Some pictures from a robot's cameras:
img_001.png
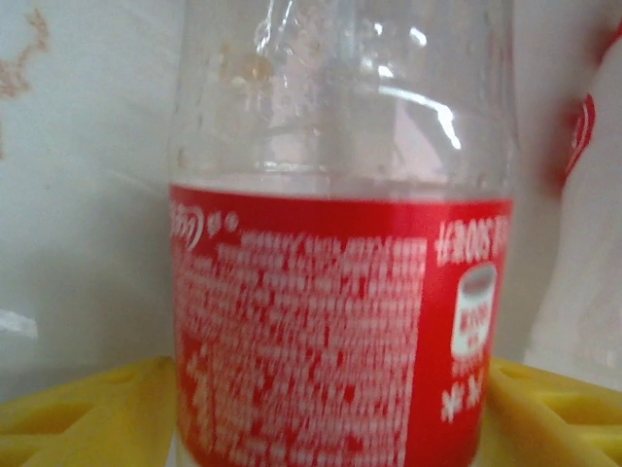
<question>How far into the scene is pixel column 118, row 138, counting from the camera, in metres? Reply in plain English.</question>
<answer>Pixel column 118, row 138 has a depth from the camera of 0.085 metres.</answer>
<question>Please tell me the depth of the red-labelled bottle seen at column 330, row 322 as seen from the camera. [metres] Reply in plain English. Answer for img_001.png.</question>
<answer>Looking through the camera, the red-labelled bottle seen at column 330, row 322 is about 0.059 metres away.</answer>
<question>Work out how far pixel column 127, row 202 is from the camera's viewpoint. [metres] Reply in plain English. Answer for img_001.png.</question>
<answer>The estimated depth of pixel column 127, row 202 from the camera is 0.089 metres.</answer>
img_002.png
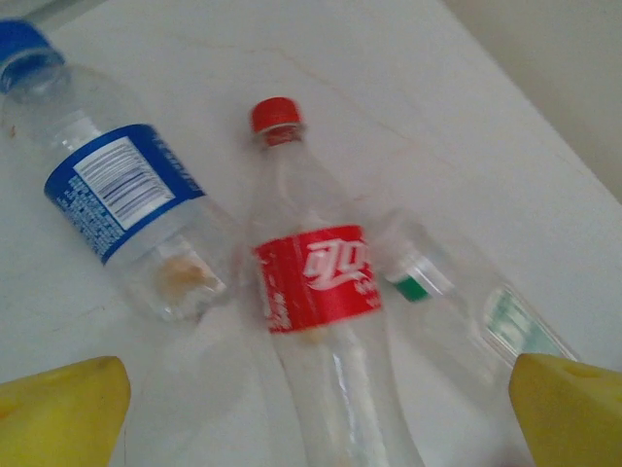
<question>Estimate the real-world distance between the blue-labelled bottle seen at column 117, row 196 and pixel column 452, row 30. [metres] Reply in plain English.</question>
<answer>The segment joining the blue-labelled bottle seen at column 117, row 196 and pixel column 452, row 30 has a length of 0.342 metres.</answer>
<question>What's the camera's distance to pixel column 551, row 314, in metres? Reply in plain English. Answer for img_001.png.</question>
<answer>By my estimate, pixel column 551, row 314 is 0.151 metres from the camera.</answer>
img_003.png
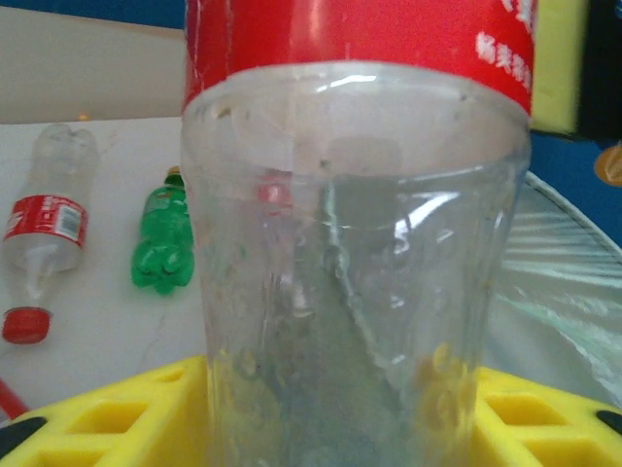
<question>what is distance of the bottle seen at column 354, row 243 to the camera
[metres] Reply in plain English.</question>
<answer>The photo places the bottle seen at column 354, row 243 at a depth of 0.056 metres.</answer>
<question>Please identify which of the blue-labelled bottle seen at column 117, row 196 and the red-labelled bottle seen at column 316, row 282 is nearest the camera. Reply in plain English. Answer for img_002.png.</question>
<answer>Of the blue-labelled bottle seen at column 117, row 196 and the red-labelled bottle seen at column 316, row 282, the one in front from the camera's view is the blue-labelled bottle.</answer>
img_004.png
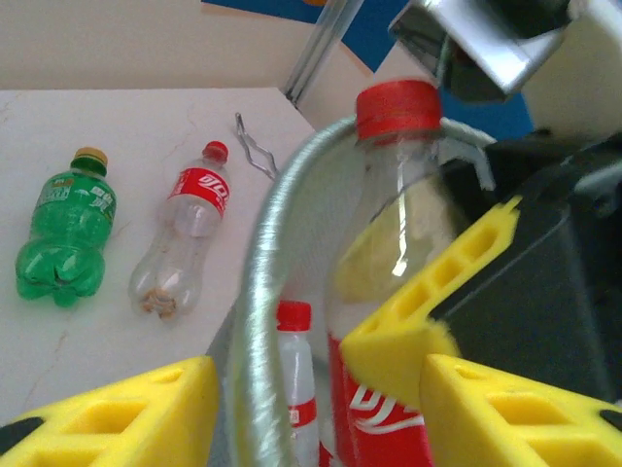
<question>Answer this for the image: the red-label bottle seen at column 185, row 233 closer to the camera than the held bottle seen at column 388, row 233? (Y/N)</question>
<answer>N</answer>
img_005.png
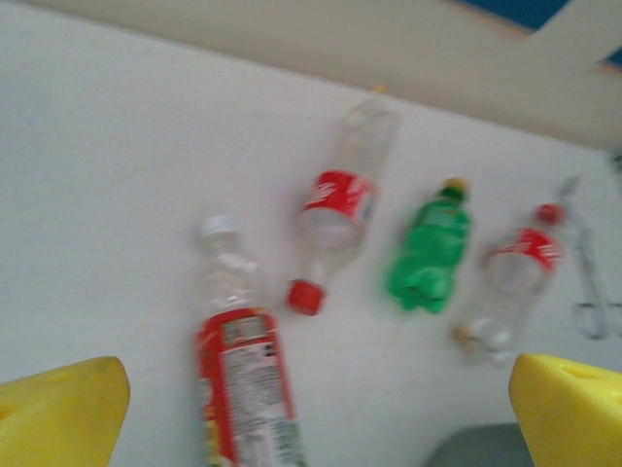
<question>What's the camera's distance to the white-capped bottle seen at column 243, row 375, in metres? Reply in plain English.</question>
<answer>Seen from the camera, the white-capped bottle seen at column 243, row 375 lies at a depth of 0.244 metres.</answer>
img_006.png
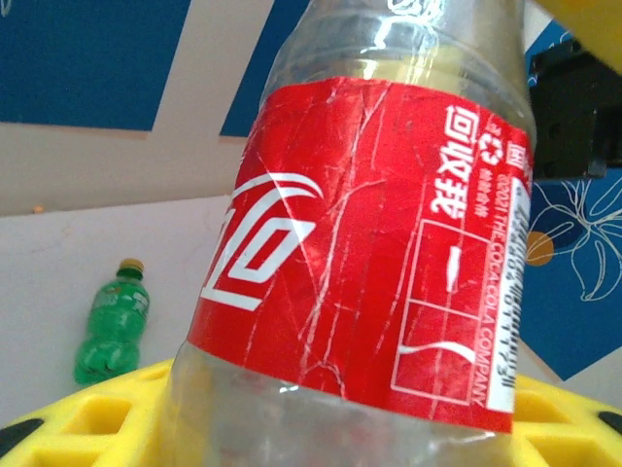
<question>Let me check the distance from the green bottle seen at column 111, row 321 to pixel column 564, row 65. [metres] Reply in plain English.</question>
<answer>The straight-line distance between the green bottle seen at column 111, row 321 and pixel column 564, row 65 is 0.437 metres.</answer>
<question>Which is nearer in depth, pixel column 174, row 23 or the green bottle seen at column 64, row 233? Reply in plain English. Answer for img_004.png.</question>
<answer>Of the green bottle seen at column 64, row 233 and pixel column 174, row 23, the one nearer the lens is the green bottle seen at column 64, row 233.</answer>
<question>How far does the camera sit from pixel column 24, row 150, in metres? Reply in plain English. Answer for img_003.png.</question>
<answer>Measured from the camera, pixel column 24, row 150 is 0.438 metres away.</answer>
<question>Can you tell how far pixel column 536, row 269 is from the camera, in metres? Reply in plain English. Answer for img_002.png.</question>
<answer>From where the picture was taken, pixel column 536, row 269 is about 0.326 metres away.</answer>
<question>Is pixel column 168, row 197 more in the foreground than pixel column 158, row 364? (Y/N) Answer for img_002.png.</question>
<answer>Y</answer>
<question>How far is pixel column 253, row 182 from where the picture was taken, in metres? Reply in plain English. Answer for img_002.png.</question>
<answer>The z-distance from the camera to pixel column 253, row 182 is 0.243 metres.</answer>
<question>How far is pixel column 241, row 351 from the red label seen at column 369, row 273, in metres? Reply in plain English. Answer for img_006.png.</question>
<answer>The distance separating pixel column 241, row 351 and the red label seen at column 369, row 273 is roughly 0.024 metres.</answer>
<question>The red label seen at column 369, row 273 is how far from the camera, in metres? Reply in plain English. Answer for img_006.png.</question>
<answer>Relative to the camera, the red label seen at column 369, row 273 sits at a depth of 0.059 metres.</answer>
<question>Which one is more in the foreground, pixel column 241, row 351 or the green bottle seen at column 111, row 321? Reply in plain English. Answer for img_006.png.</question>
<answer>Between pixel column 241, row 351 and the green bottle seen at column 111, row 321, the one closer to the camera is pixel column 241, row 351.</answer>
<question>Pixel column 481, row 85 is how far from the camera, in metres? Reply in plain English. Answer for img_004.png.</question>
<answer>The range from the camera to pixel column 481, row 85 is 0.114 metres.</answer>
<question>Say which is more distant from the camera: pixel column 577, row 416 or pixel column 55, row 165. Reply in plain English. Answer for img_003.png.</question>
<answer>Of pixel column 577, row 416 and pixel column 55, row 165, the one with the larger depth is pixel column 55, row 165.</answer>
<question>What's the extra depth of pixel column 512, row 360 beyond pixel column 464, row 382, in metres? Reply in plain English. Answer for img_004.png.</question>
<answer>Taking pixel column 464, row 382 as the reference, pixel column 512, row 360 is farther away by 0.020 metres.</answer>
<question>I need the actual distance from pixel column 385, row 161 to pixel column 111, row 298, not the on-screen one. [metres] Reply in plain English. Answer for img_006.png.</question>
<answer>As the crow flies, pixel column 385, row 161 to pixel column 111, row 298 is 0.439 metres.</answer>
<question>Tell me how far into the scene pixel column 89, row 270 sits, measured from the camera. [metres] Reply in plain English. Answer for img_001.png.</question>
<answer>The distance between the camera and pixel column 89, row 270 comes out to 0.088 metres.</answer>
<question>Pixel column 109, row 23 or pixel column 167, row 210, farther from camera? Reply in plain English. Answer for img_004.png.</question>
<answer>Out of pixel column 109, row 23 and pixel column 167, row 210, the one further from the camera is pixel column 109, row 23.</answer>
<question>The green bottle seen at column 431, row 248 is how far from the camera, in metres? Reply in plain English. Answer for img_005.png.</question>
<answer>The green bottle seen at column 431, row 248 appears at a camera distance of 0.360 metres.</answer>
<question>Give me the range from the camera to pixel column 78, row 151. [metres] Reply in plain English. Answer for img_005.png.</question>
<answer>Pixel column 78, row 151 sits 0.318 metres from the camera.</answer>
